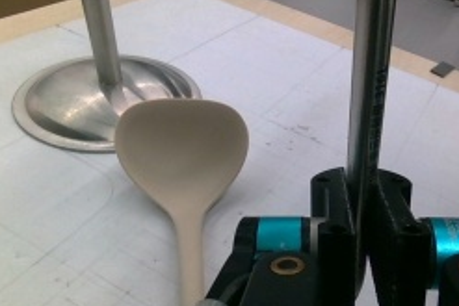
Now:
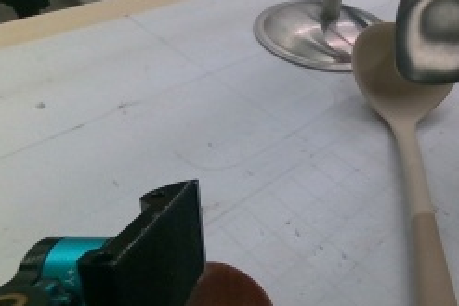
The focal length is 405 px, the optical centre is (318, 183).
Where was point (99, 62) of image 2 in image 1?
out of view
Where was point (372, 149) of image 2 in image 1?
[152, 256]
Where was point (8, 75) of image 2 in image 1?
out of view
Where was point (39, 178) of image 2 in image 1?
out of view
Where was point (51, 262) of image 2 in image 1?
on the gripper
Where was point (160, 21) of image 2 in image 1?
out of view
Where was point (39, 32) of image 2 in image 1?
out of view
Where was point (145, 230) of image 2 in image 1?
on the gripper
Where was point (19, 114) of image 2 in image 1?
out of view
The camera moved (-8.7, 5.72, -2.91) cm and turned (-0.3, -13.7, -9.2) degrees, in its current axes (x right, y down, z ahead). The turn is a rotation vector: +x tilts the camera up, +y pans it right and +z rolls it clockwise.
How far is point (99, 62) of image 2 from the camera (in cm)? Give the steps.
In image 1: out of view, so can't triangulate
Depth by eye ≈ 33.3 cm
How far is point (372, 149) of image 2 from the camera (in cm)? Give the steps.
In image 1: (152, 256)
Lens distortion: small
Corrected for the turn = (152, 256) rotated by (0.3, 13.7, 9.2) degrees = (248, 231)
Disparity in x = 248 − 372 = -124 px
Pixels from centre = 248 − 318 = -70 px
Depth = (focal length × move right − pixels from centre × move ahead) ÷ disparity = (405 × (-8.7) − (-70) × (-2.91)) ÷ (-124) = (-3523.5 − 203.7) ÷ (-124) = -3727.2 ÷ (-124) = 30.1 cm
